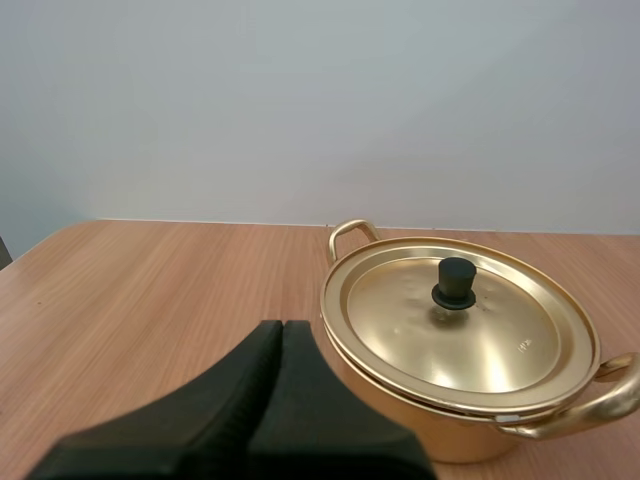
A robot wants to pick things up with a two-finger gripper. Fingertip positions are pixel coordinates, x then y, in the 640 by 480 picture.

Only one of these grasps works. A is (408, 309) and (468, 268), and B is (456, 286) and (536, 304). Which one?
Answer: A

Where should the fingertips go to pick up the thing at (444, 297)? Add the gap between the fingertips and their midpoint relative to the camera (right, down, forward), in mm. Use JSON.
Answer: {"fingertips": [[415, 286], [493, 306]], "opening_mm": 49, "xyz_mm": [80, 36, 246]}

